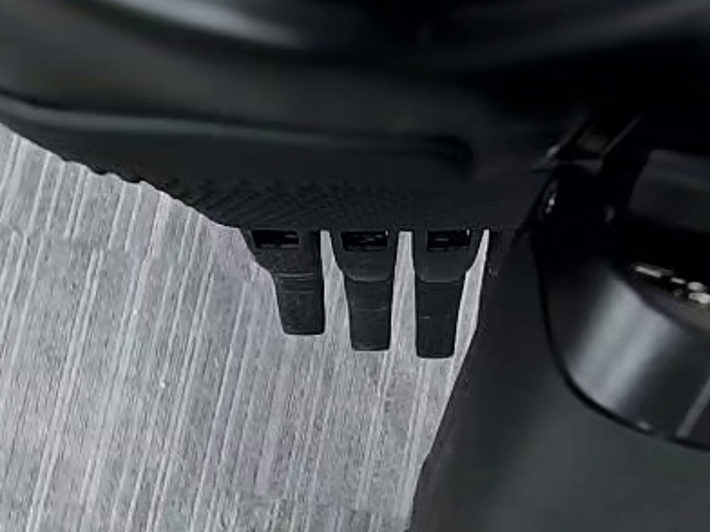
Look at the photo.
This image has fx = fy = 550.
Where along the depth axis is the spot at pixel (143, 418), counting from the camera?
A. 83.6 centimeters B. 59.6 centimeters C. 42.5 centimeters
B.
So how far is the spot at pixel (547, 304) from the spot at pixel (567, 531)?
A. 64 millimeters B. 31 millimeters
B.
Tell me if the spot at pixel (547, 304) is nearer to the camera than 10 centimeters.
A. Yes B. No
A.
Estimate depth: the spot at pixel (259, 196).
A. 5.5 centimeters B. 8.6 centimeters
B.
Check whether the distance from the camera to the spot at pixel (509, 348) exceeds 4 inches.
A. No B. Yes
A.
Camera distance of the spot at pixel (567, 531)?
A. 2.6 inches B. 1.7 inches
A.
